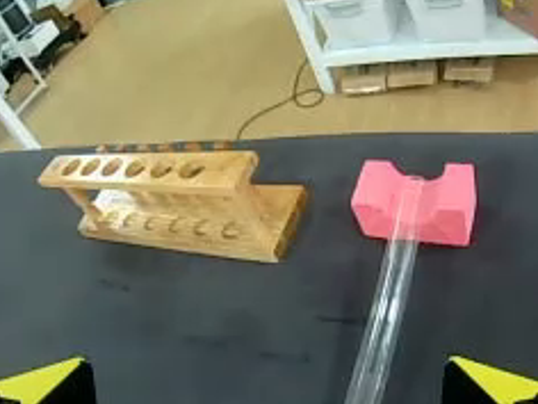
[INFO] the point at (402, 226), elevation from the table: 0.9 in
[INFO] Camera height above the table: 10.9 in
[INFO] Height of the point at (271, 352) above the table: 0.0 in
